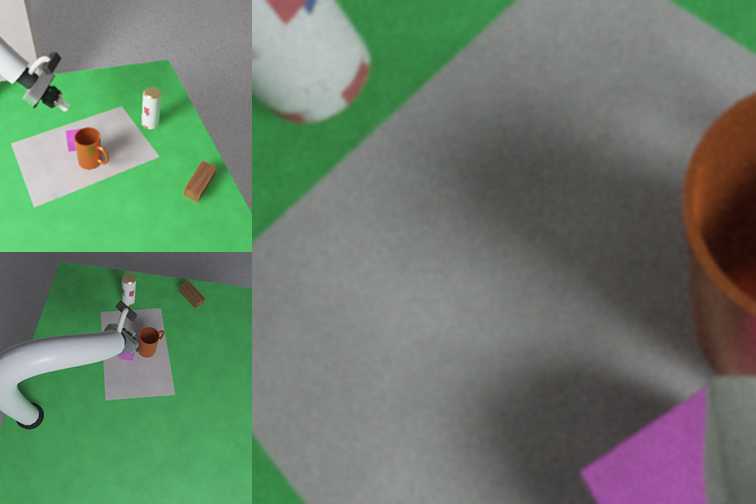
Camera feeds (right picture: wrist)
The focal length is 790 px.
**Could you work out the distance between the surface at (309,124) and the surface at (495,493), in inches? Digits only.**
7.3

**how far is it the surface at (675,178) to the surface at (510,220)
Use inches. Digits only.**
2.7

**which of the surface at (495,493) and the surface at (309,124) does the camera see from farther away**
surface at (309,124)

**What's the distance from my viewpoint to the surface at (675,178), in inches? Digits only.**
12.3

**Give me the range from the camera to the surface at (510,220). Use inches. Digits only.**
12.7

